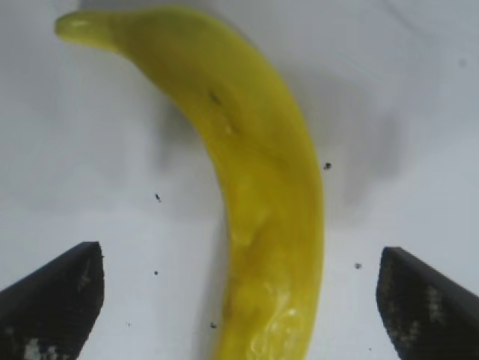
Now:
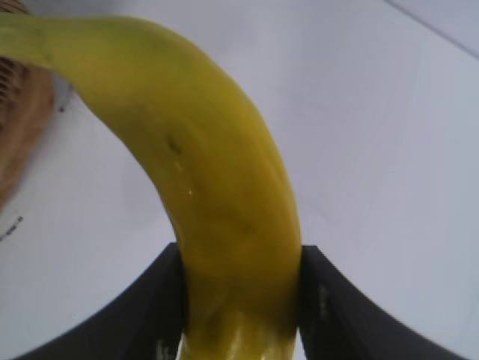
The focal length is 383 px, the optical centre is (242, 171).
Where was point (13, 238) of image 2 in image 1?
out of view
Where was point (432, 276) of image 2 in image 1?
out of view
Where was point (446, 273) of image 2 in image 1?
out of view
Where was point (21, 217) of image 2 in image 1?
out of view
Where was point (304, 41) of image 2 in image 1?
out of view
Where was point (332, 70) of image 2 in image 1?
out of view
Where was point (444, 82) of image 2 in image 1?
out of view
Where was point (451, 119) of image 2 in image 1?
out of view
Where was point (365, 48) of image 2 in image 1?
out of view
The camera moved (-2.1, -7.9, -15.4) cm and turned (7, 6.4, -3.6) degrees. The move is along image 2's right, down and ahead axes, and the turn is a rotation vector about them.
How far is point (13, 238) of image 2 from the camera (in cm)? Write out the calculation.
Match in image 1: out of view, so can't triangulate
Depth by eye ≈ 29.6 cm
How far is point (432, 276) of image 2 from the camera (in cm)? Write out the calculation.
Match in image 1: out of view, so can't triangulate
Depth by eye ≈ 33.7 cm
